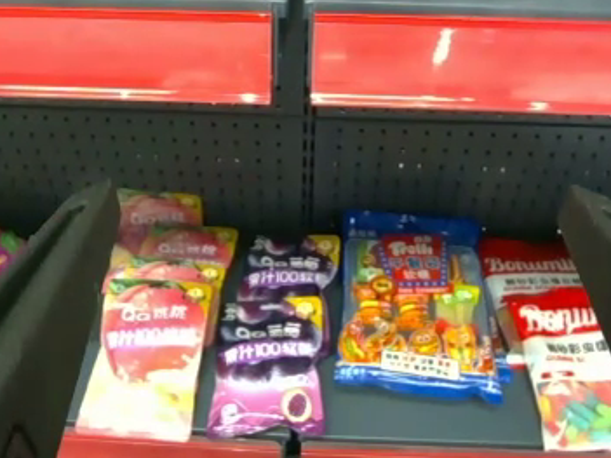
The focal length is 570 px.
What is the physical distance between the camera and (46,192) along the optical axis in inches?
28.44

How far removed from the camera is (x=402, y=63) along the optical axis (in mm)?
251

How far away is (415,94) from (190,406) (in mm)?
406

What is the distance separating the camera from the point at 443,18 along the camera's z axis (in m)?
0.244

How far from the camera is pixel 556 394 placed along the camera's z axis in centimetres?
55.9

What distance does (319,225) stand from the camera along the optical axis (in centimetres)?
72.6

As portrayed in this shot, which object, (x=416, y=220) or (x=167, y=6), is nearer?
(x=167, y=6)

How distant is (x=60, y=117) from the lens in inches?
25.86

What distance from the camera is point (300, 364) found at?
574mm

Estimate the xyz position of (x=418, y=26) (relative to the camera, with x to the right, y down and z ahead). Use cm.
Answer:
(4.9, -8.7, 24.5)

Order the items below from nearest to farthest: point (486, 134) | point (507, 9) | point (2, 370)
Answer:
point (2, 370), point (507, 9), point (486, 134)

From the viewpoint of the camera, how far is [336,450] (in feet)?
1.755

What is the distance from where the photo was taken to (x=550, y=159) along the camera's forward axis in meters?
0.655

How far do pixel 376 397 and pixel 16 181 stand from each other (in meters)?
0.515

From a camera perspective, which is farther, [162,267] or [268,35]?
[162,267]

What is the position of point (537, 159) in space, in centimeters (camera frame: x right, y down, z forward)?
(26.6, -8.0, 65.6)

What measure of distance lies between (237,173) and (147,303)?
0.190m

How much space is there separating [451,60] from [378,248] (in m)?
0.424

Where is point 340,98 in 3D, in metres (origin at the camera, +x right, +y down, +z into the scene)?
(0.016, -0.059, 0.257)

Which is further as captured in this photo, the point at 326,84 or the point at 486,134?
the point at 486,134

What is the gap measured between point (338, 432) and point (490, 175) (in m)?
0.343

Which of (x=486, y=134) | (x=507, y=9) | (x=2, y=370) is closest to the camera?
(x=2, y=370)

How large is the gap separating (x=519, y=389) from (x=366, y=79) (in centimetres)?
43.5
